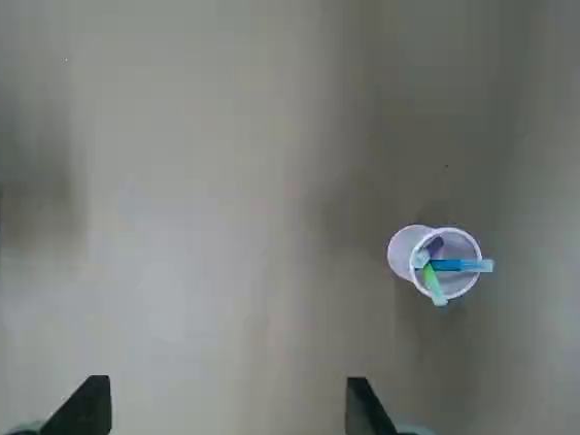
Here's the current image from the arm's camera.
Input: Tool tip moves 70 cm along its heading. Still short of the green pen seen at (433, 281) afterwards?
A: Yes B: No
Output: B
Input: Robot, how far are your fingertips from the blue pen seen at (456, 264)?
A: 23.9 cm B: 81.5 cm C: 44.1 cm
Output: C
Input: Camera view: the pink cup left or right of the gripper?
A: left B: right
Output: B
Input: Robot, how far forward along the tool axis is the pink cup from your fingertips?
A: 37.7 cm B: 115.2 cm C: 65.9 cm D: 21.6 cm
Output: A
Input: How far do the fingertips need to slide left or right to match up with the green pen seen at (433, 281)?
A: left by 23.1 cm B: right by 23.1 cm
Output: B
